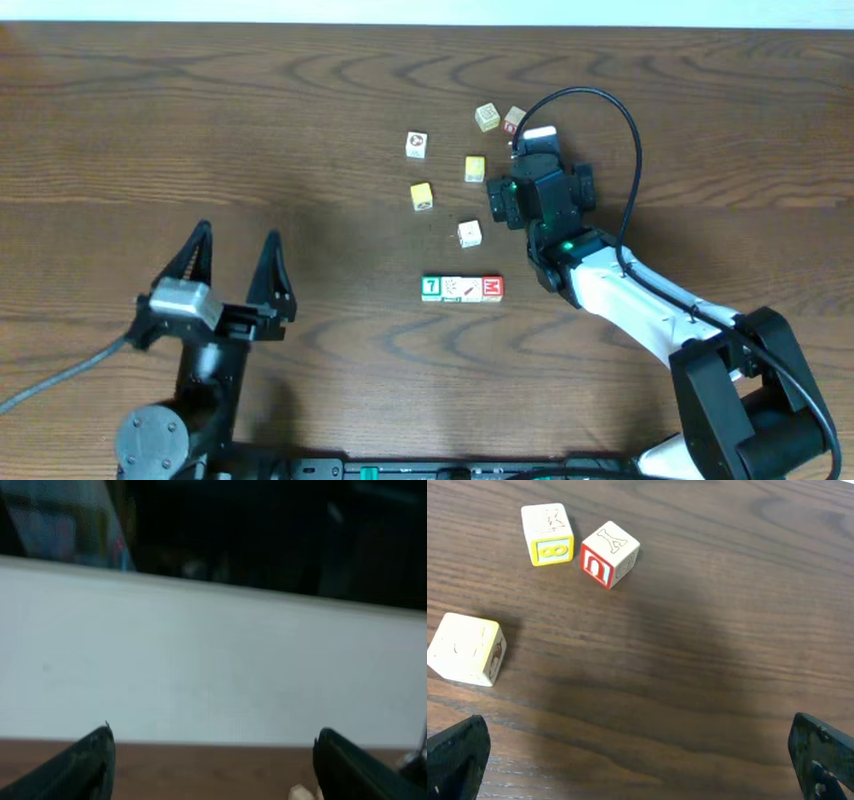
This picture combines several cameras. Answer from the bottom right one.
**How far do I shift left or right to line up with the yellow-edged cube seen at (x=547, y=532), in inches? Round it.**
left by 2 in

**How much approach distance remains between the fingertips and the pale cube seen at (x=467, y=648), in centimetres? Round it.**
7 cm

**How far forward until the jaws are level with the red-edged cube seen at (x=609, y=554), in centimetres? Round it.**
14 cm

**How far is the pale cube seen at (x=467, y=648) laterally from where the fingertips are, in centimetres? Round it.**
left by 9 cm

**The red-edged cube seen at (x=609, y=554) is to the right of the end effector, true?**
no

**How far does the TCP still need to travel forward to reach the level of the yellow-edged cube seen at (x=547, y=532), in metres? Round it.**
0.14 m

